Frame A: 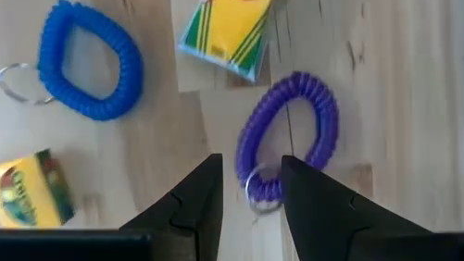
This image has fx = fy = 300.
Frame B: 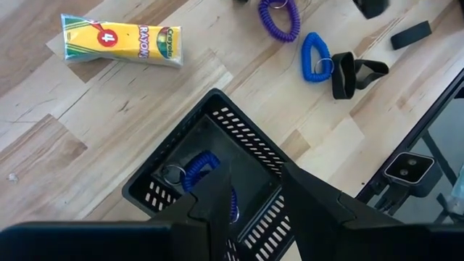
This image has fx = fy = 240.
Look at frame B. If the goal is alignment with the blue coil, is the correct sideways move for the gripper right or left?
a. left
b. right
b
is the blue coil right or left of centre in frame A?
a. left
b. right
a
